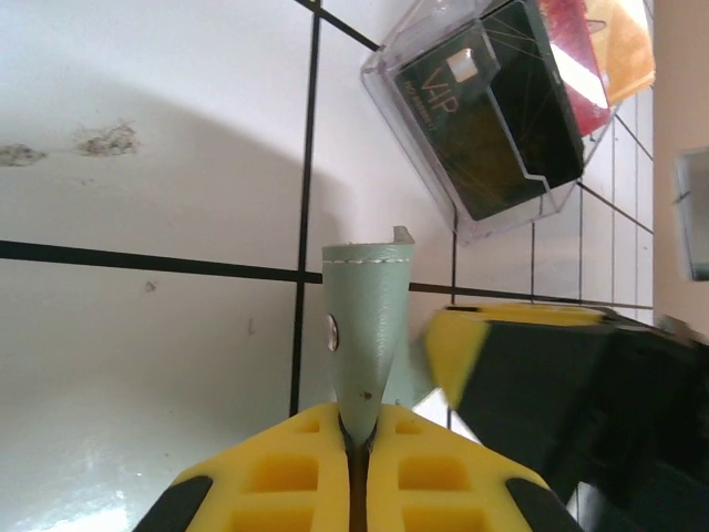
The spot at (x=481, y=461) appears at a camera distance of 67 mm.
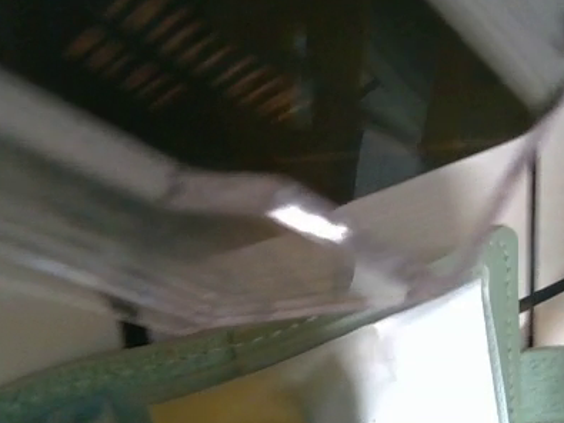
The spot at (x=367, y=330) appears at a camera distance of 111 mm.
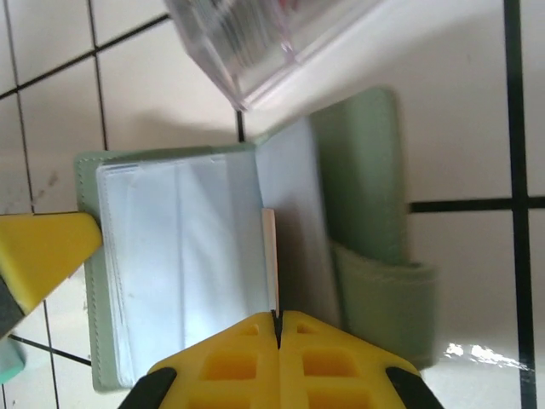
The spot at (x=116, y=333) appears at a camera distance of 143 mm.
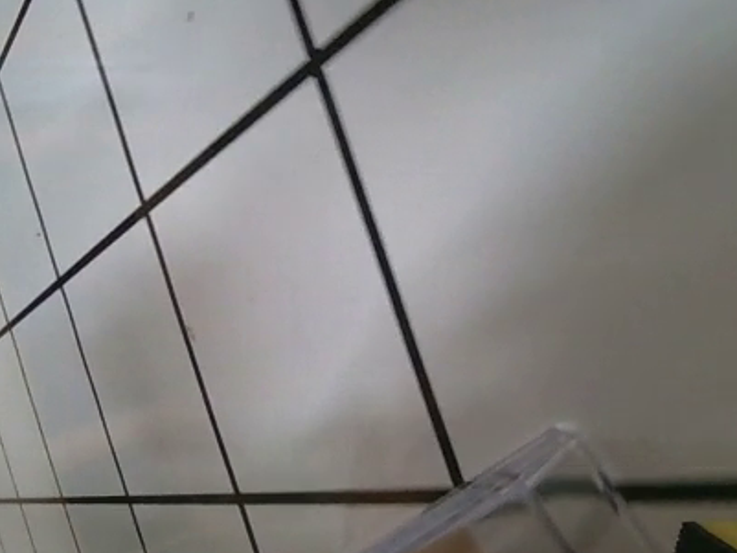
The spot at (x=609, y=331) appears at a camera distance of 124 mm.
